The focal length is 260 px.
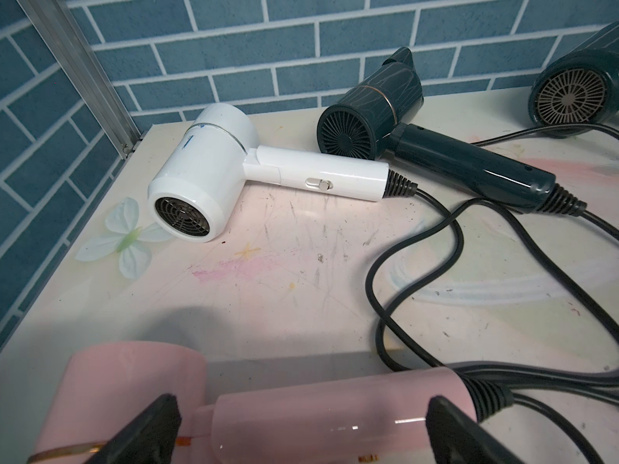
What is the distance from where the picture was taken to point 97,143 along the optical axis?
379 millimetres

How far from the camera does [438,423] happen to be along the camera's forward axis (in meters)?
0.090

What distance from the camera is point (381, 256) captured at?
0.207m

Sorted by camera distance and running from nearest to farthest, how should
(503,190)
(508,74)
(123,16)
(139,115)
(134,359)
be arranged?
(134,359) → (503,190) → (123,16) → (508,74) → (139,115)

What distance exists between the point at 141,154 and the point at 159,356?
33.1 centimetres

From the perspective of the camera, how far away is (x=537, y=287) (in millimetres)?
187

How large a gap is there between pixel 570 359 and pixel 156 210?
30.5cm

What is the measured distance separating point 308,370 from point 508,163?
219 millimetres

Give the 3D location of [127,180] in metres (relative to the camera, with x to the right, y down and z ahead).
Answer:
(-0.231, -0.060, 0.328)

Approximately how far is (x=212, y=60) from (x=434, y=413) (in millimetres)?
431

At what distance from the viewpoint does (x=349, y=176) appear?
0.233 m

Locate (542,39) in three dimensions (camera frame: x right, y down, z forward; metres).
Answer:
(0.291, -0.225, 0.350)

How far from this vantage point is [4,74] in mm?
280

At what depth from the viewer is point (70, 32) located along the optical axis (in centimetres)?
32.7

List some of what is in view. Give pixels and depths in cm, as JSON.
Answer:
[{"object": "pink blow dryer", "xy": [132, 374], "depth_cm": 11.2}]

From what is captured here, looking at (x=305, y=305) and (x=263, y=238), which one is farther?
(x=263, y=238)

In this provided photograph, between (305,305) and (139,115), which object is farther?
(139,115)

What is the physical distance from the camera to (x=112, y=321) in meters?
0.196
